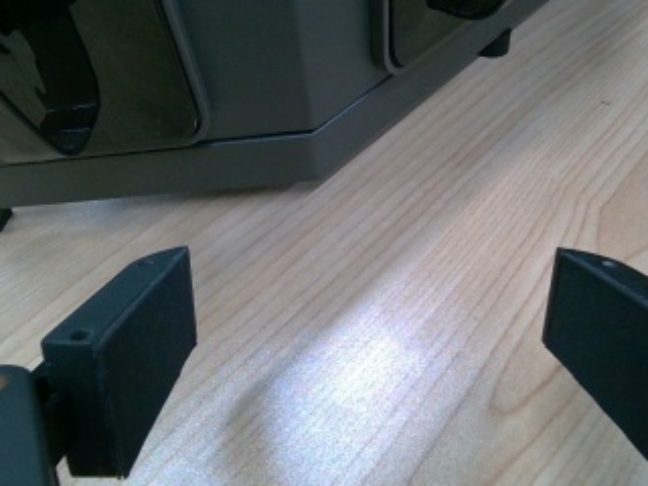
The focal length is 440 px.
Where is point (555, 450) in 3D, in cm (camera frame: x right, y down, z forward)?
(6.1, 5.5, 11.5)

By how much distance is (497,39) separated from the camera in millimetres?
247

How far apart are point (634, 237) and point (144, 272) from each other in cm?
16.8

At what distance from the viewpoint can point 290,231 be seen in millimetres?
180

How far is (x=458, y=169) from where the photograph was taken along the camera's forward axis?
19.5 cm

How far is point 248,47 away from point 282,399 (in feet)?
0.361

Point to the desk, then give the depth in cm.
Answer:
[466, 203], 18.0 cm

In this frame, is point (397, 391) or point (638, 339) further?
point (397, 391)

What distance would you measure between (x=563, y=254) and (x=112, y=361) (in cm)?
8.3

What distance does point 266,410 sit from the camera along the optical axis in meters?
0.131

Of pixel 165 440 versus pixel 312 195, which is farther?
pixel 312 195

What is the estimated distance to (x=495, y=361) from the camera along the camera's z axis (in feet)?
0.437

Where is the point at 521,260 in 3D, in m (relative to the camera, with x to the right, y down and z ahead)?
(0.072, 0.006, 0.158)

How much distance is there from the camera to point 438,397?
0.418ft

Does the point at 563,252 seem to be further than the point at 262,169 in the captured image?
No

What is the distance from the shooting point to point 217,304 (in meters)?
0.159

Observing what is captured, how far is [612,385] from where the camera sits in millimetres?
73

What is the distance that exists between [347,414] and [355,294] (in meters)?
0.043
